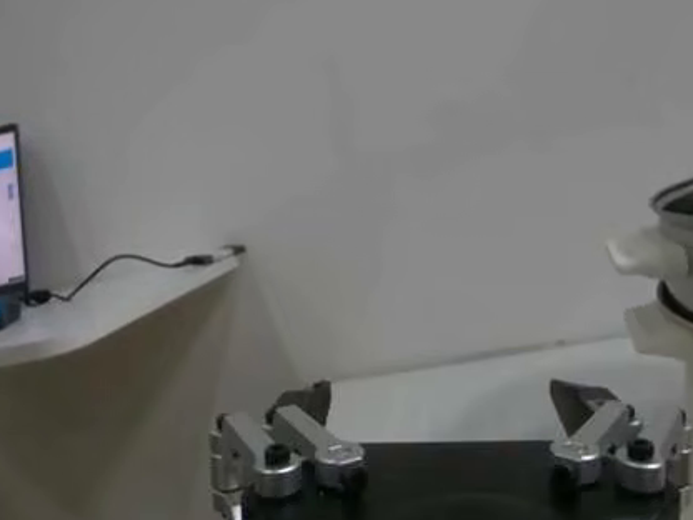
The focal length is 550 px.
distance camera the surface at (x=195, y=260)
Tell me briefly. -> Approximately 719 mm.
Distance to the surface at (x=122, y=157) exceeds distance to the surface at (x=680, y=312) by how much? Tell me briefly. -> 449 mm farther.
Please identify which of the surface at (x=212, y=377) and the surface at (x=688, y=39) is nearest the camera. Tell me briefly. -> Closer: the surface at (x=688, y=39)
Quick one: depth of the surface at (x=225, y=337)? Tell me briefly. -> Somewhere near 821 mm.
